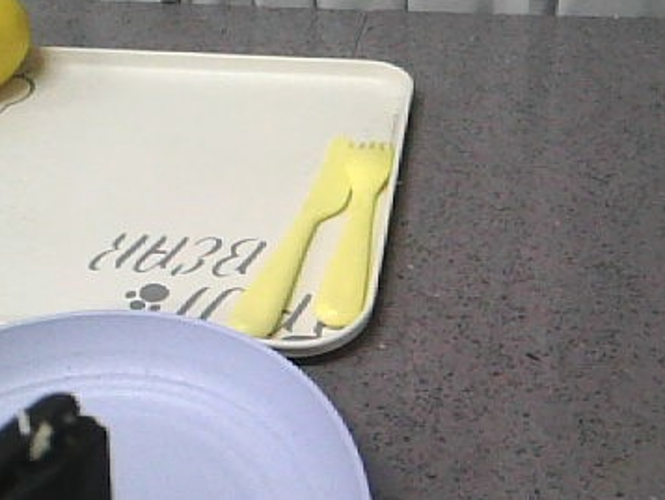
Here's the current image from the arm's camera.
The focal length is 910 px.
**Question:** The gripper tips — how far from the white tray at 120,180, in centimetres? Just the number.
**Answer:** 42.8

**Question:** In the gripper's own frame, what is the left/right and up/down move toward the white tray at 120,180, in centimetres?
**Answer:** left: 15.1, down: 9.9

